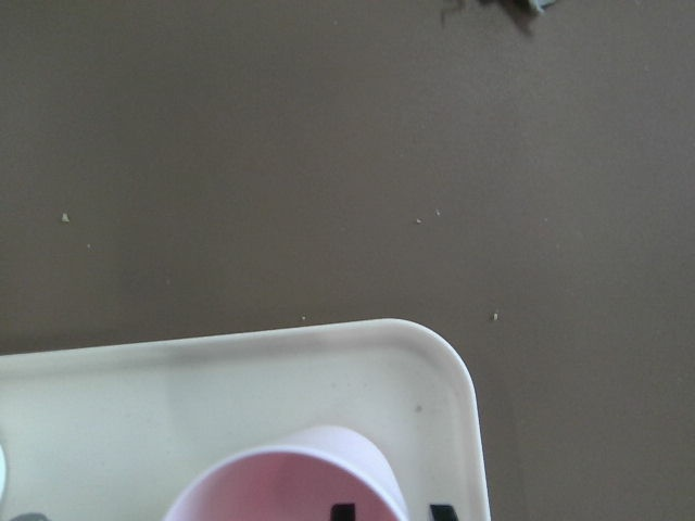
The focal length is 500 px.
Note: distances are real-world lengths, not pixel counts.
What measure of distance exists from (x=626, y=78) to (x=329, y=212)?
0.147m

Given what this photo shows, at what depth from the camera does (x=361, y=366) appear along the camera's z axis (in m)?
0.219

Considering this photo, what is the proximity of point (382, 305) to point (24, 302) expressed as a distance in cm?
17.4

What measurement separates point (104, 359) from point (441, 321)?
0.156 m

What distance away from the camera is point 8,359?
0.781 feet

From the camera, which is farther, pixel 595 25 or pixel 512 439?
pixel 595 25

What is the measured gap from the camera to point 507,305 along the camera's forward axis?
0.218 m

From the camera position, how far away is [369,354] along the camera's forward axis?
0.220m

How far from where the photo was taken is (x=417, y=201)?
22.9 cm

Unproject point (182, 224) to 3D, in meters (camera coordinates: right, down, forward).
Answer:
(-0.079, -0.017, 0.240)

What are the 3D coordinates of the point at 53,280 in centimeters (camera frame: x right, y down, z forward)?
(-14.3, 1.1, 24.3)

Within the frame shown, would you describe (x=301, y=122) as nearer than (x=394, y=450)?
No

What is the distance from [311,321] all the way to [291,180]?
0.067m

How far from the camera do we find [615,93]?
8.88 inches

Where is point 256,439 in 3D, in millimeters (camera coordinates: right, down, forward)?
(-40, 79, 220)

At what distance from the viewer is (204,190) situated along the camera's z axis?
0.790 ft

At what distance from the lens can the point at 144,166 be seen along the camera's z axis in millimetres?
246

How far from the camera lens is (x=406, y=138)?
234 millimetres

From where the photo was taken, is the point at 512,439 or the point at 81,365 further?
the point at 81,365

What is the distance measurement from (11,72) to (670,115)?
32.4cm

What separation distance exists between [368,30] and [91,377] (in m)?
0.210
